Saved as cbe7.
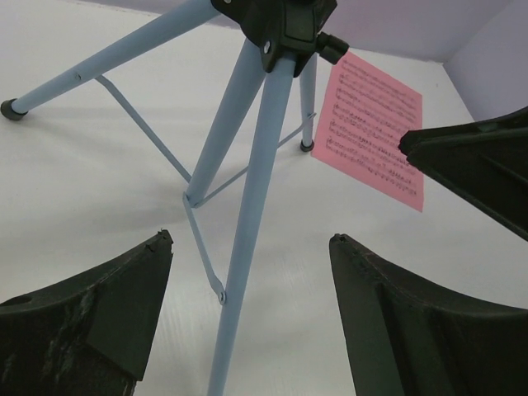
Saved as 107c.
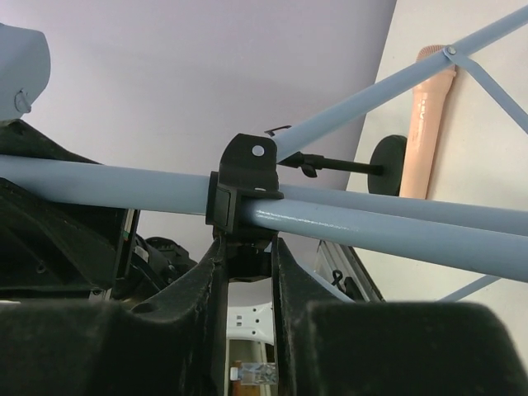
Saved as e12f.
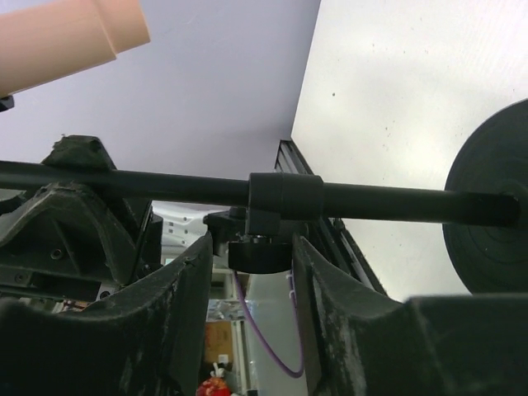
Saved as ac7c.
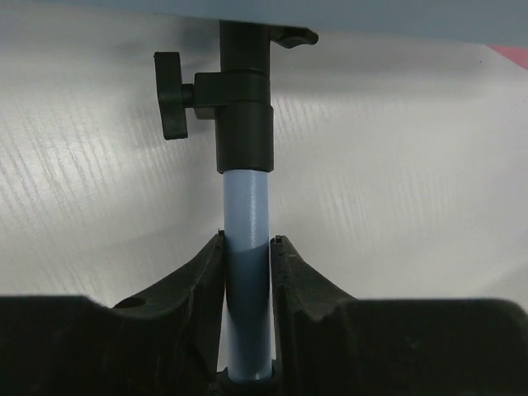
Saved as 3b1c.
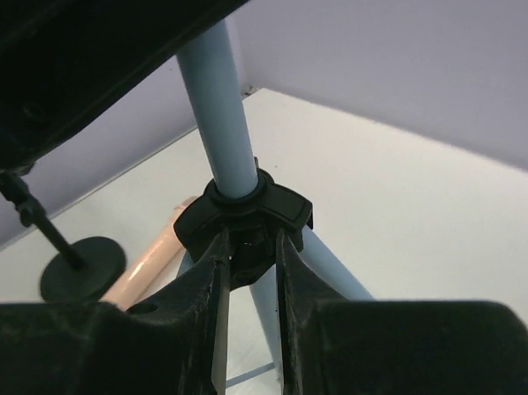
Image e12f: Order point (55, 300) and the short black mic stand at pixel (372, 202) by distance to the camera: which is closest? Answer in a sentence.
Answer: It looks like the short black mic stand at pixel (372, 202) is nearer.
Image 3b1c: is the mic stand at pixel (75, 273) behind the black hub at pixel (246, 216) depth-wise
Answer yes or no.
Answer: yes
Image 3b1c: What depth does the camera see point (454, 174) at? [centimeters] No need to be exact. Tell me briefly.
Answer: Close to 52 cm.
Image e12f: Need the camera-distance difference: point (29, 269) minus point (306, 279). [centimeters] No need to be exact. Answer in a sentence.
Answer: It's 8 cm farther away.
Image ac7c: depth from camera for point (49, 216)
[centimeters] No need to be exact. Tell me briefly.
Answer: About 15 cm from the camera.
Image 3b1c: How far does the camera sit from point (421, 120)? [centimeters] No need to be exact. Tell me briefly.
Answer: Approximately 59 cm.
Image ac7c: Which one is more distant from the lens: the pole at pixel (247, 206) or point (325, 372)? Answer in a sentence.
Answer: I think the pole at pixel (247, 206).
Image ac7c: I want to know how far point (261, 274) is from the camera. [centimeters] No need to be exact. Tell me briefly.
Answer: Around 13 cm.
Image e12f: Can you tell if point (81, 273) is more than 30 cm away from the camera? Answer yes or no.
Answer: no
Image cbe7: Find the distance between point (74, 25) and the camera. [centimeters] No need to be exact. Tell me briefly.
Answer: Looks like 41 cm.
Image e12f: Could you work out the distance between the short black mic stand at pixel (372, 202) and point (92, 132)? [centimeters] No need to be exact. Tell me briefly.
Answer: Approximately 66 cm.
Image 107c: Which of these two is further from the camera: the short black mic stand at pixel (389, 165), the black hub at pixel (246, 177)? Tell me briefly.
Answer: Farther: the short black mic stand
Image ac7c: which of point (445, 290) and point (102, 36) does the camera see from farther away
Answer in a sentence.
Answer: Point (445, 290) is more distant.
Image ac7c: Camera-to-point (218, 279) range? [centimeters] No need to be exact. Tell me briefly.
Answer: Roughly 12 cm from the viewpoint.
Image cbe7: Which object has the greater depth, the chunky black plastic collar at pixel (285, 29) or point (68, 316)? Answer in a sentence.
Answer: The chunky black plastic collar at pixel (285, 29) is the farther one.
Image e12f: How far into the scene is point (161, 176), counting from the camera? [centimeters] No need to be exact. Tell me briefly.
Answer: About 14 cm.
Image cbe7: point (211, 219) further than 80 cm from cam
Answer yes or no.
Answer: no
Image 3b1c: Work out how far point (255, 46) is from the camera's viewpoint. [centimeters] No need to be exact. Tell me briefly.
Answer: Estimated at 77 cm.
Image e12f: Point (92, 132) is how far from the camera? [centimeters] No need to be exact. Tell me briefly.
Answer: 65 cm or so.
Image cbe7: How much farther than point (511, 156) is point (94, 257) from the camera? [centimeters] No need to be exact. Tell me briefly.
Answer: Roughly 14 cm.
